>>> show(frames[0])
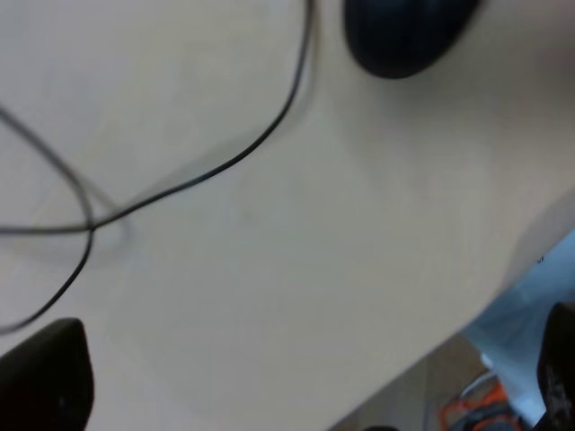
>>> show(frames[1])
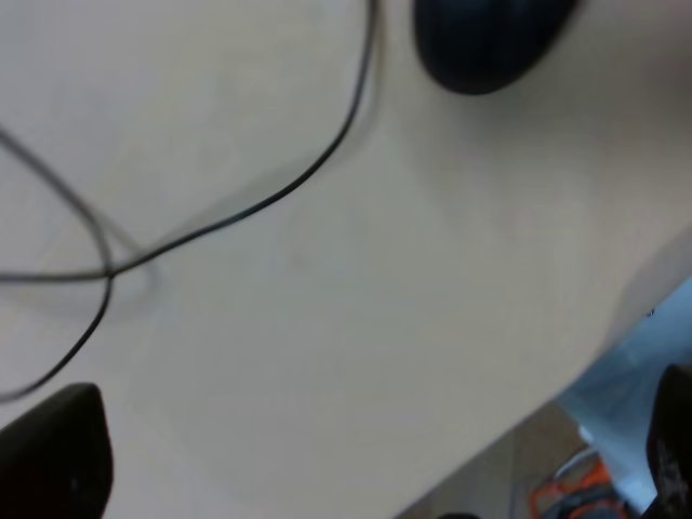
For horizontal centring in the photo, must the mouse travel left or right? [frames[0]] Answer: left
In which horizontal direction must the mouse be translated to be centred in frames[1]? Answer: left
